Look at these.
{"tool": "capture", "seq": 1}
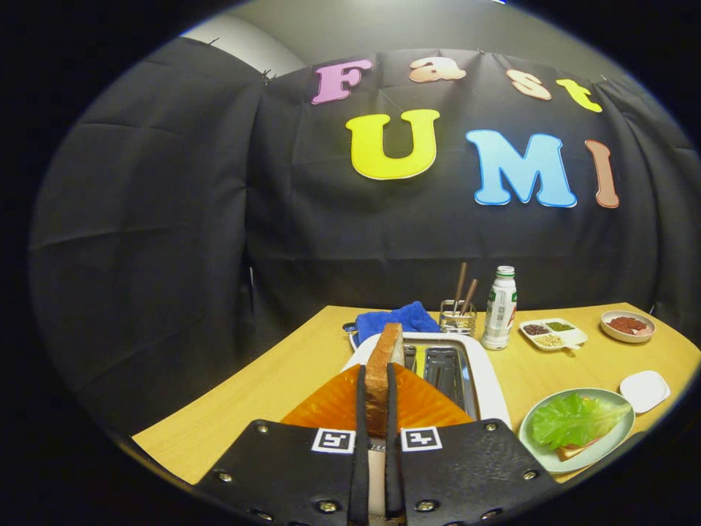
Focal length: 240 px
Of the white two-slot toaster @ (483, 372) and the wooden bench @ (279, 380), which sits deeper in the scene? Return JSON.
{"value": "wooden bench"}
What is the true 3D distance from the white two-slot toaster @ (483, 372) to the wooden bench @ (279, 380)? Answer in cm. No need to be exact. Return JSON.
{"value_cm": 35}
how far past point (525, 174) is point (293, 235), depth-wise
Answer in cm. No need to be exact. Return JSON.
{"value_cm": 28}
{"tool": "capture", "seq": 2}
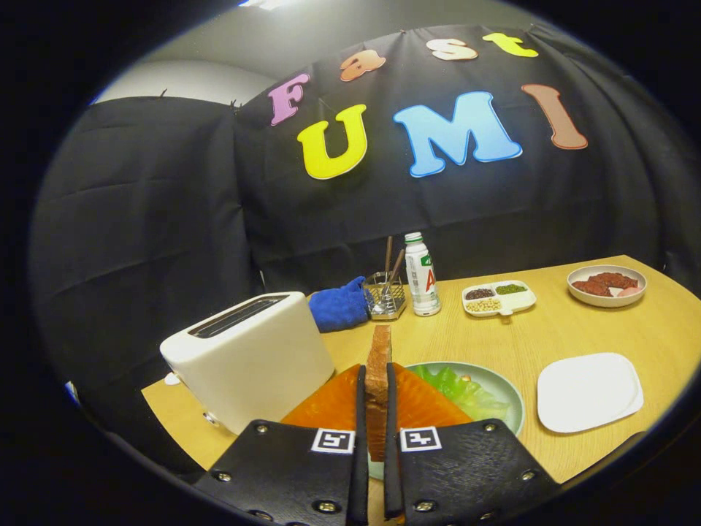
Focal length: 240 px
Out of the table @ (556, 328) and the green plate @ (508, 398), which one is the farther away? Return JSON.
{"value": "table"}
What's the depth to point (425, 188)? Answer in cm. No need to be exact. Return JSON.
{"value_cm": 67}
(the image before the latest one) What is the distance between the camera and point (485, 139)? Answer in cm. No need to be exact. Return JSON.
{"value_cm": 56}
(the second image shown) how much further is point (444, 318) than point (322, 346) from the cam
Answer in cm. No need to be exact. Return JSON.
{"value_cm": 13}
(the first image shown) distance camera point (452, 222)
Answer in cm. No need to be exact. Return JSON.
{"value_cm": 64}
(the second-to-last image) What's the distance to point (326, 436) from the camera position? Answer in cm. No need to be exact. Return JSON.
{"value_cm": 6}
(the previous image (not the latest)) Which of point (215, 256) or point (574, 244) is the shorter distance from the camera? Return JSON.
{"value": "point (574, 244)"}
